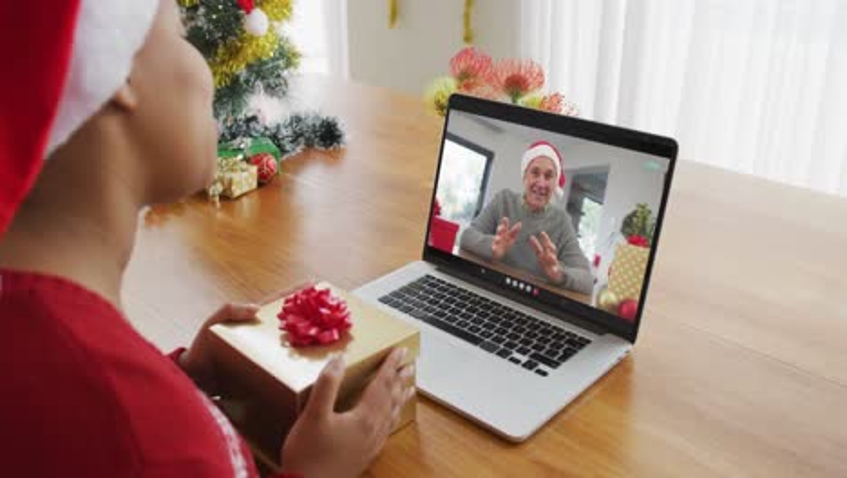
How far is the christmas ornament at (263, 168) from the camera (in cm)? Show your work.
Opposite edges: (256, 153), (269, 181)
Physical size ≈ 5.5 cm
Size in the image = √((269 - 256)² + (181 - 153)²) = 31 px
Focal length ≈ 810 px
Depth = focal length · physical size / size in the image = 810 · 5.5 / 31 = 143.7 cm
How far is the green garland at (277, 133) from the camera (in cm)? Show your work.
Opposite edges: (219, 139), (344, 135)
Physical size ≈ 25.2 cm
Size in the image = √((344 - 219)² + (139 - 135)²) = 125 px
Depth = focal length · physical size / size in the image = 810 · 25.2 / 125 = 163.3 cm
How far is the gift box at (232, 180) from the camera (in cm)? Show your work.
Opposite edges: (208, 188), (257, 187)
Physical size ≈ 8.4 cm
Size in the image = √((257 - 208)² + (188 - 187)²) = 49 px
Depth = focal length · physical size / size in the image = 810 · 8.4 / 49 = 138.9 cm
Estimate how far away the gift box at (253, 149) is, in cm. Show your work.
Opposite edges: (218, 147), (280, 151)
Physical size ≈ 11.3 cm
Size in the image = √((280 - 218)² + (151 - 147)²) = 62 px
Depth = focal length · physical size / size in the image = 810 · 11.3 / 62 = 147.6 cm
